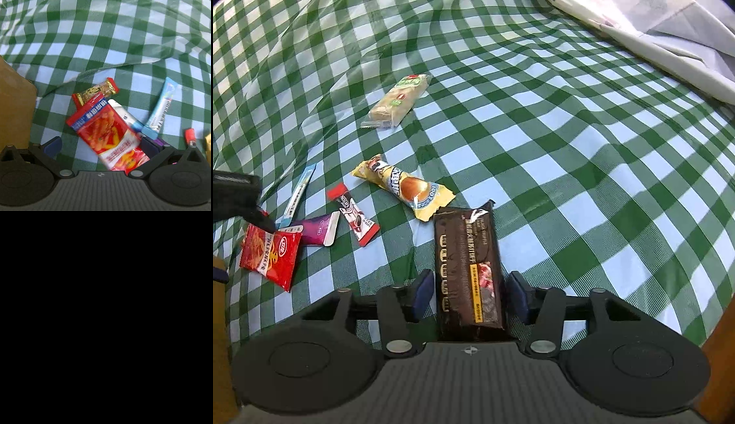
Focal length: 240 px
Operator: Next, the distance between pixel (x=638, y=92) and pixel (x=548, y=328).
A) 14.4 inches
B) 22.8 inches
Robot: A) 14.4 inches
Operator: Is the green checked cloth at (x=556, y=156) more distant from the camera than 19 inches?
A) Yes
B) No
Robot: B) No
Operator: Give the depth of the dark chocolate-coloured packet at (x=467, y=270) relative to the camera.
A) 2.8 inches
B) 5.2 inches
Robot: B) 5.2 inches
Operator: Tell me the distance from the camera to pixel (x=613, y=352).
A) 3.4 inches
B) 1.9 inches
Robot: B) 1.9 inches
Operator: I need to know which of pixel (x=327, y=60) and pixel (x=638, y=92) is farther from the camera.
A) pixel (x=327, y=60)
B) pixel (x=638, y=92)
Robot: A) pixel (x=327, y=60)
Operator: i need the depth for pixel (x=653, y=250)
A) 5.7 inches
B) 2.6 inches
C) 26.7 inches
D) 12.3 inches
Robot: A) 5.7 inches
Operator: From the camera, how far is pixel (x=436, y=114)?
A) 18.2 inches
B) 11.5 inches
Robot: B) 11.5 inches
Operator: Given pixel (x=467, y=125) and pixel (x=548, y=328), return the one farther from the camera.
A) pixel (x=548, y=328)
B) pixel (x=467, y=125)
Robot: B) pixel (x=467, y=125)
